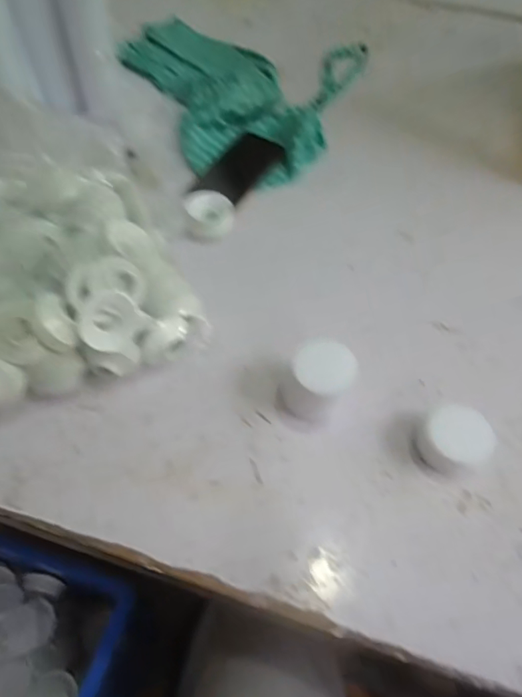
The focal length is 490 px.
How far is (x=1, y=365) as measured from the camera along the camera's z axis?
44.9 cm

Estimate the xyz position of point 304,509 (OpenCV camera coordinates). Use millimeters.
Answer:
(39, 146, 451)

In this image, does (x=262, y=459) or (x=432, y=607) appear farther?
(x=262, y=459)

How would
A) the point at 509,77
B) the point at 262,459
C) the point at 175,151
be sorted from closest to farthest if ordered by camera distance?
the point at 262,459, the point at 175,151, the point at 509,77

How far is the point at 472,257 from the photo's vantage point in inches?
24.91

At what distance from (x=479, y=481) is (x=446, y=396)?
9.5cm

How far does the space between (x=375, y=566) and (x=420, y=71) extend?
0.89 metres

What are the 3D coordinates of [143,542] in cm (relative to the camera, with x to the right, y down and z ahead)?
(-10.3, 17.1, 43.5)

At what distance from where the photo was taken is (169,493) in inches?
18.27

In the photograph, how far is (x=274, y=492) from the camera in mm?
462

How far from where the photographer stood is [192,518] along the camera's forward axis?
45.0 cm

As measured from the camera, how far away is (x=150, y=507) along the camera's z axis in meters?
0.46

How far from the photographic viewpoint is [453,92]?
0.90 m

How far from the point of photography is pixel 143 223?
0.58 metres

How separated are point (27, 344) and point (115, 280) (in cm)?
10.0

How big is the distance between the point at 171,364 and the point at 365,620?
0.30 m

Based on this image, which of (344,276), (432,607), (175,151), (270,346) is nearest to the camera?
(432,607)

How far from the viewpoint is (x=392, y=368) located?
0.55m

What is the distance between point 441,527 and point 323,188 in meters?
0.46

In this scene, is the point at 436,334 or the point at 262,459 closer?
the point at 262,459

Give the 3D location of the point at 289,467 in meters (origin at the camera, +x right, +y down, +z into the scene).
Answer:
(0.027, 0.114, 0.475)

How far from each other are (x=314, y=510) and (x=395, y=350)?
0.698ft

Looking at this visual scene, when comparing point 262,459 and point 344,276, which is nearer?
point 262,459
